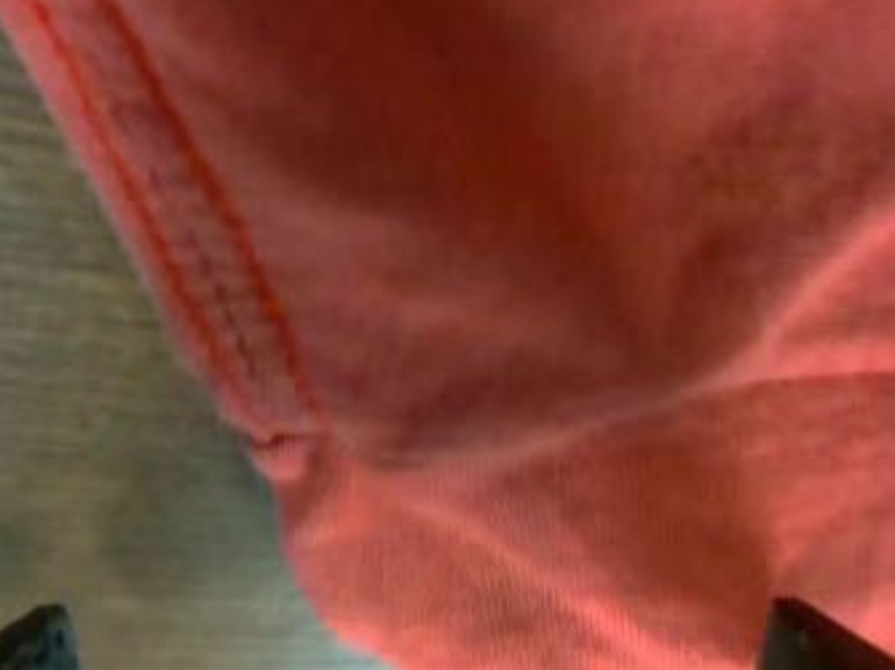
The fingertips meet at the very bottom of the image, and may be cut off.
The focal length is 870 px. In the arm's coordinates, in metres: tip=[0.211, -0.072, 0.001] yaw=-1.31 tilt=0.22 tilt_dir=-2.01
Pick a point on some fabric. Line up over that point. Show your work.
Fabric: pixel (687, 188)
Where the gripper would land: (407, 591)
Gap right in the picture ≈ 0.028 m
Gap up in the picture ≈ 0.047 m
Picture right, in the arm's axes = (cos(yaw), sin(yaw)) = (cos(-1.31), sin(-1.31)) = (0.258, -0.966)
Picture up, in the arm's axes = (-sin(yaw), cos(yaw)) = (0.966, 0.258)
Move = gap right · picture right + gap up · picture up = 0.028 · (0.258, -0.966) + 0.047 · (0.966, 0.258) = (0.053, -0.015) m
Goal = tip + move = (0.211, -0.072) + (0.053, -0.015) = (0.264, -0.087) m
Distance to move = √(0.053² + (-0.015)²) = 0.055 m
Lined up before moving (within 0.02 m)? 0.055 ≥ 0.02, so no
